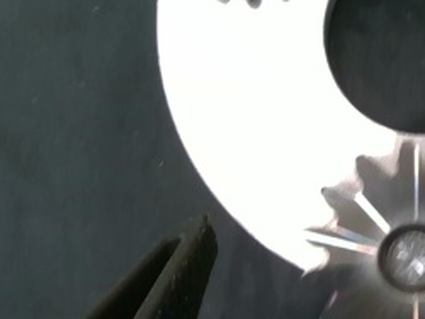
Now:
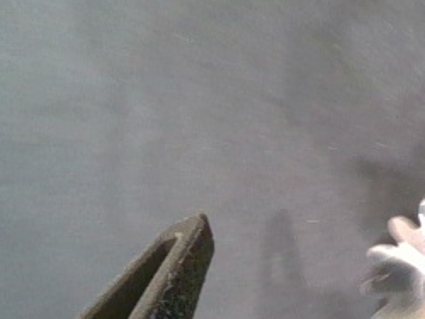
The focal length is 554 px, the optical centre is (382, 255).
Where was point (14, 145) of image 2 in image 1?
out of view
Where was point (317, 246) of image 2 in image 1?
out of view
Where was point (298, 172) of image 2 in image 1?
out of view
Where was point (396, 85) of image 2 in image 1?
out of view
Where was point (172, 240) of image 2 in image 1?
on the gripper
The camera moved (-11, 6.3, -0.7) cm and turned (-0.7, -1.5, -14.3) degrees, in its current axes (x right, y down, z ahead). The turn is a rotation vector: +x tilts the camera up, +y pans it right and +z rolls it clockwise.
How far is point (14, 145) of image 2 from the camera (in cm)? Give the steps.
Match in image 1: out of view, so can't triangulate
Depth ≈ 19.2 cm
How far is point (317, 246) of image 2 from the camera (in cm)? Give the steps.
Match in image 1: out of view, so can't triangulate
Depth ≈ 19.0 cm
